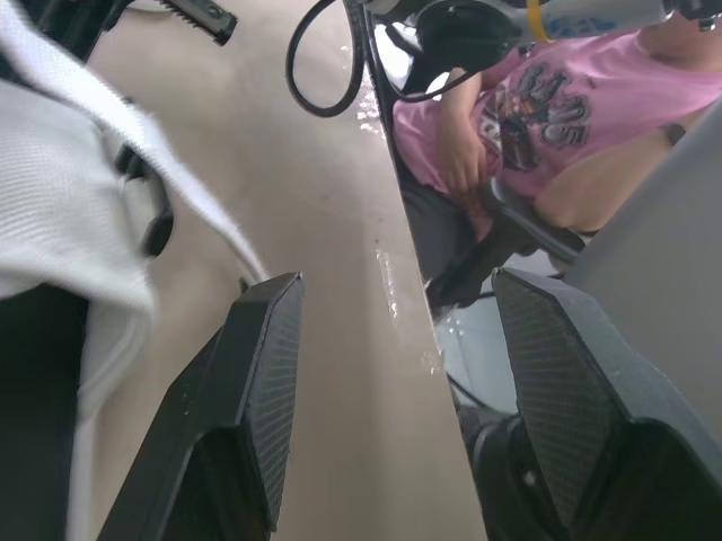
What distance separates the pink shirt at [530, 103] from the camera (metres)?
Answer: 0.792 metres
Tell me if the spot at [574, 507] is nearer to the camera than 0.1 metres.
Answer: Yes
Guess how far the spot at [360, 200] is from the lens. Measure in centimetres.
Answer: 28.4 centimetres
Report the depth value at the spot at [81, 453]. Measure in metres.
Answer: 0.129 metres
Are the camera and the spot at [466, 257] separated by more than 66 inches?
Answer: No
